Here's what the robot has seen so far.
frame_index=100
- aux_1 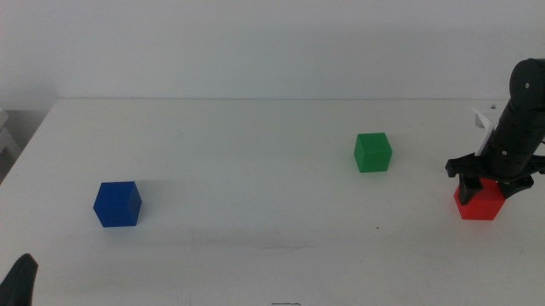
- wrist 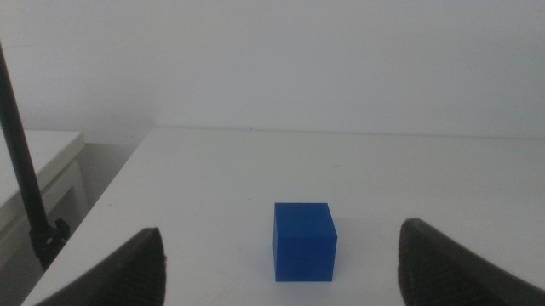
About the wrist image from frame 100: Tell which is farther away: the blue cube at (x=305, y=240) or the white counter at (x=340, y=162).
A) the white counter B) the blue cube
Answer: A) the white counter
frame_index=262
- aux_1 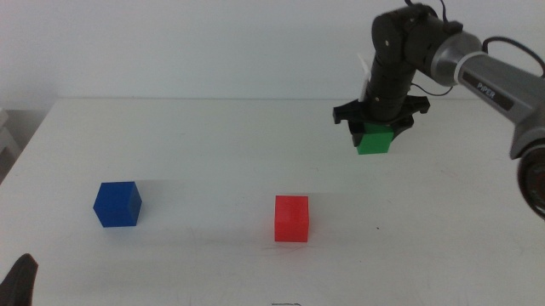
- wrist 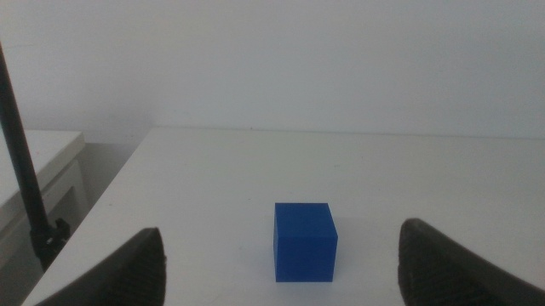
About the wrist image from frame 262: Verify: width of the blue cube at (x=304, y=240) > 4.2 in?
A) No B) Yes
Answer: A) No
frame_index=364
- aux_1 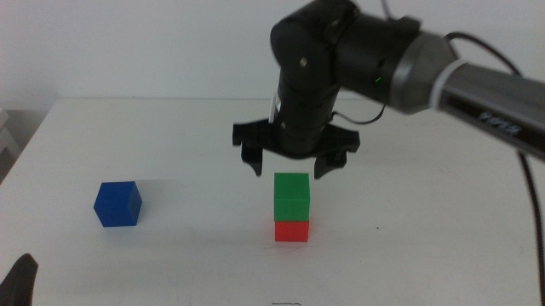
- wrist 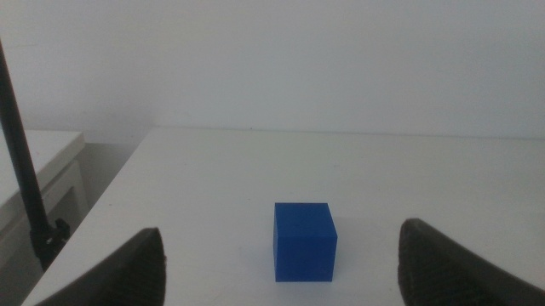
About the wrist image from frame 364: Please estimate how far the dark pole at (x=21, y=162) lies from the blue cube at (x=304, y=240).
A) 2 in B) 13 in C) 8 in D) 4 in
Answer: B) 13 in
